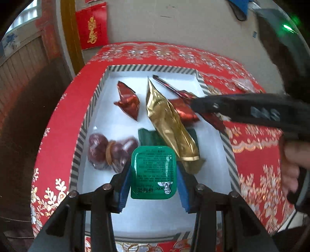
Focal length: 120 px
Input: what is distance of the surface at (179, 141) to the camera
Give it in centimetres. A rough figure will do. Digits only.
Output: 15
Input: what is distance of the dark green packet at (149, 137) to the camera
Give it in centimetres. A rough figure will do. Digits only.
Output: 18
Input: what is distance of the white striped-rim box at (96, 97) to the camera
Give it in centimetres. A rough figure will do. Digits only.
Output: 20
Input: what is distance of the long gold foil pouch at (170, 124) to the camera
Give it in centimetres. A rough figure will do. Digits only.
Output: 16
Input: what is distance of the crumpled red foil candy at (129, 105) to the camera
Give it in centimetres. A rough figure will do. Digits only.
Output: 18
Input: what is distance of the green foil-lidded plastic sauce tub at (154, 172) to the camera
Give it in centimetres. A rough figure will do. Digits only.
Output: 11
